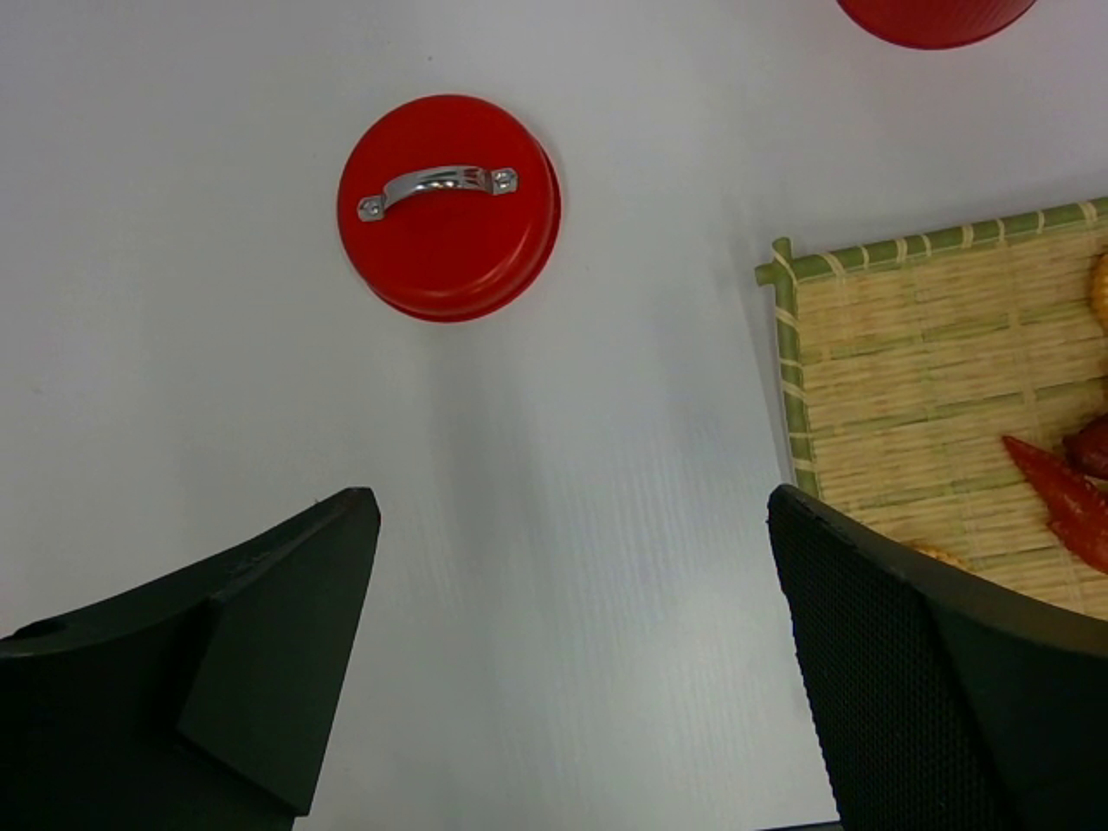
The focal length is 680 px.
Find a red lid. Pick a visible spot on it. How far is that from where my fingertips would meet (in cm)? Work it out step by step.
Where the fingertips would meet: pixel (567, 503), depth ≈ 14.9 cm
Red lid: pixel (447, 189), depth ≈ 30.1 cm
Forward = object depth - fingertip depth = 30.1 - 14.9 = 15.2 cm
Right of the fingertips ≈ -5.2 cm
Down from the fingertips ≈ -12.0 cm
Distance = √(forward² + right² + down²) = √(15.2² + (-5.2)² + (-12.0)²) = 20.1 cm
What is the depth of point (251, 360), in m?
0.350
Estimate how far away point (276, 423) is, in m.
0.346
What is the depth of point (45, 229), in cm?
37.0
